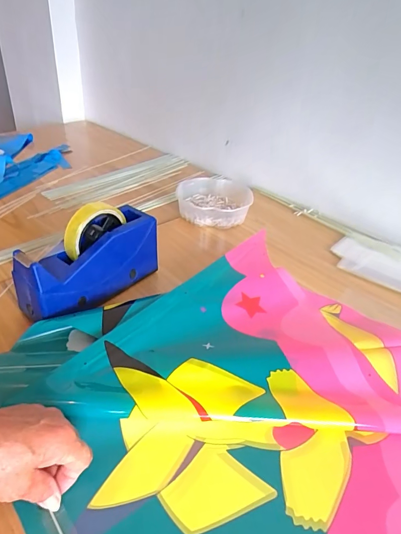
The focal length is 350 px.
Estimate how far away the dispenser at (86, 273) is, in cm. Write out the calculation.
Edges: (16, 296), (157, 234)
Real span ≈ 20.9 cm
Span in the image = √((157 − 16)² + (296 − 234)²) = 154 px
Depth = focal length × real span / span in the image = 350 × 20.9 / 154 = 47.5 cm
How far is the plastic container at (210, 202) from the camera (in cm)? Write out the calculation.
Edges: (175, 194), (253, 201)
Real span ≈ 16.5 cm
Span in the image = √((253 − 175)² + (201 − 194)²) = 78 px
Depth = focal length × real span / span in the image = 350 × 16.5 / 78 = 74.0 cm
